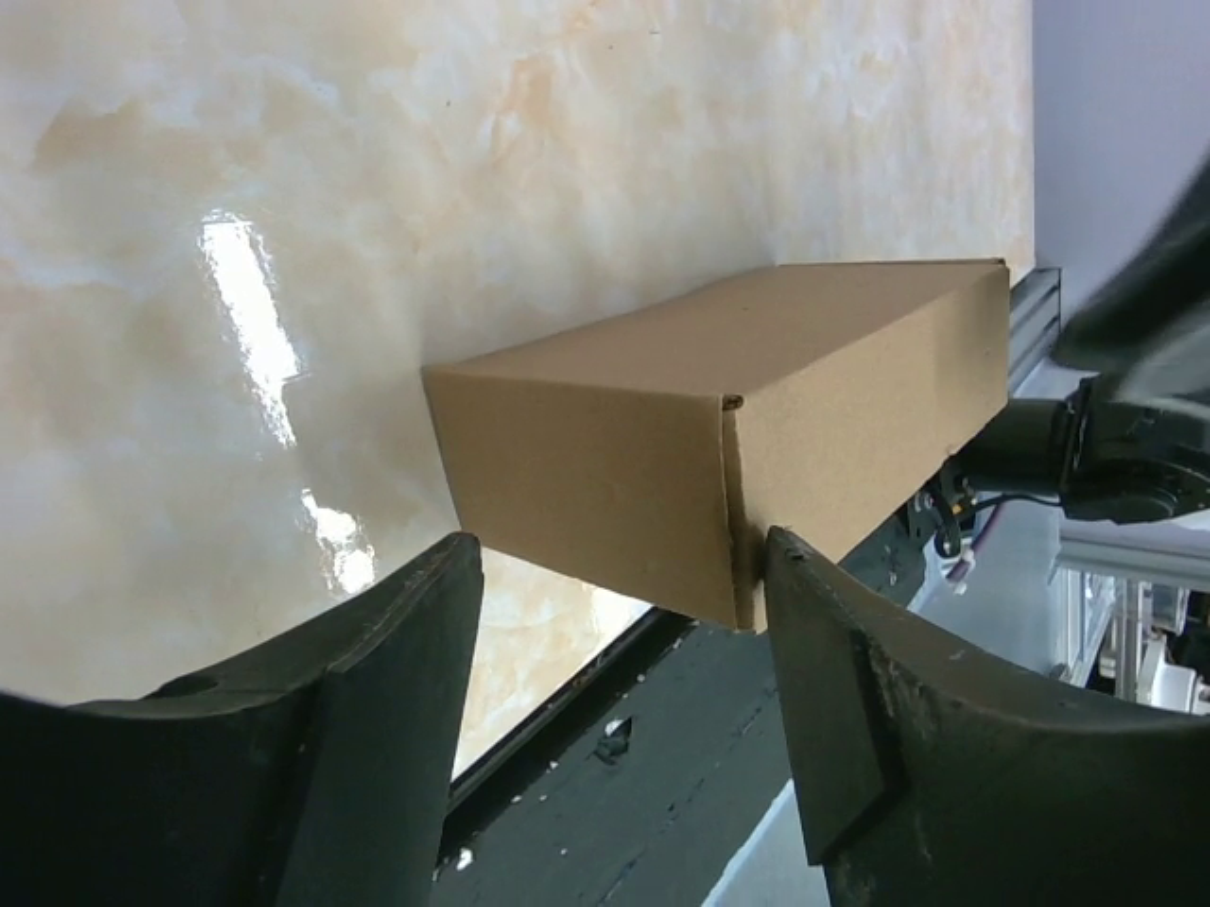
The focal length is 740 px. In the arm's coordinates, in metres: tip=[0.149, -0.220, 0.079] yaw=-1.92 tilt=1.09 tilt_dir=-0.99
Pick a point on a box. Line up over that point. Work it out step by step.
Box: pixel (628, 452)
Going straight down, the gripper lands at: (420, 513)
Error right in the image ≈ 0.007 m
Error up in the image ≈ 0.019 m
Image right, in the arm's axes = (cos(yaw), sin(yaw)) = (cos(-1.92), sin(-1.92)) = (-0.342, -0.940)
Image up, in the arm's axes = (-sin(yaw), cos(yaw)) = (0.940, -0.342)
Move = error right × image right + error up × image up = 0.007 × (-0.342, -0.940) + 0.019 × (0.940, -0.342) = (0.015, -0.013) m
Goal = tip + move = (0.149, -0.220) + (0.015, -0.013) = (0.164, -0.233) m
Distance to move = √(0.015² + (-0.013)²) = 0.01985 m
Already lined up (within 0.02 m)? 0.01985 < 0.02, so yes
